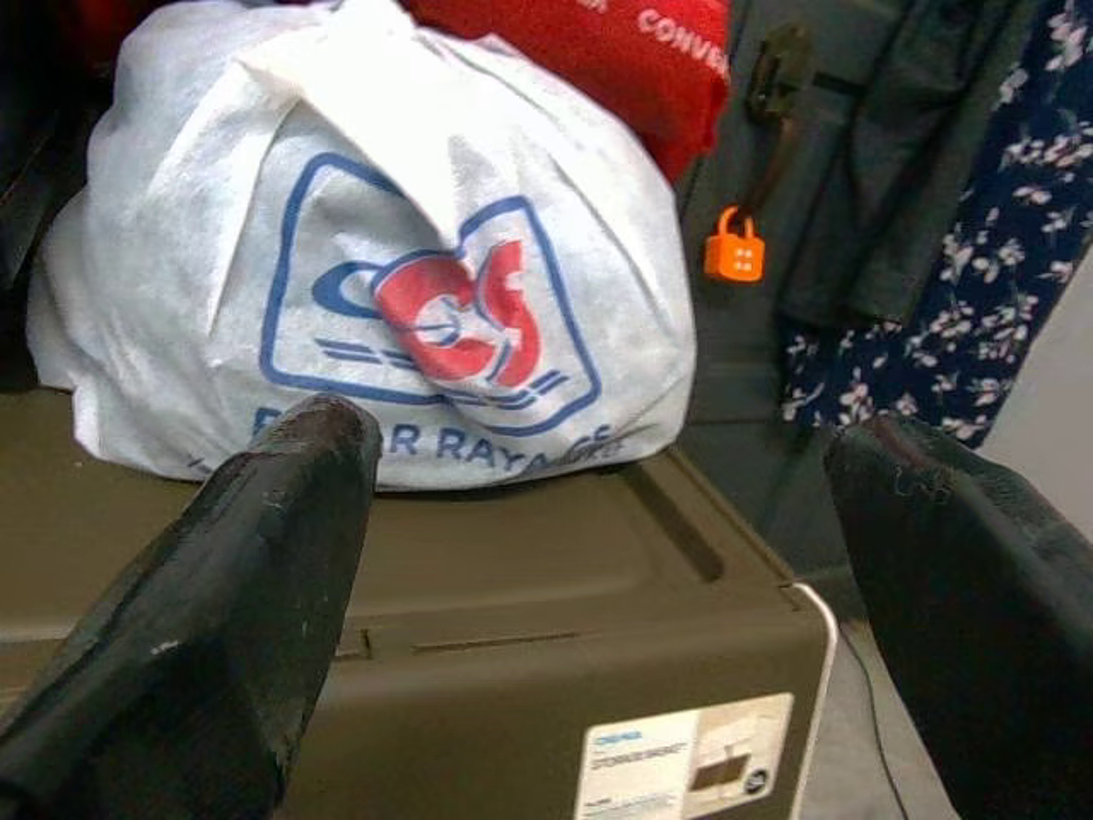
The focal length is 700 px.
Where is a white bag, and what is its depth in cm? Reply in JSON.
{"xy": [368, 257], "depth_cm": 29.1}
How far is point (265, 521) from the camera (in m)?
0.066
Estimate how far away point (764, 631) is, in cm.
29.8
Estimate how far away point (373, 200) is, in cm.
28.1
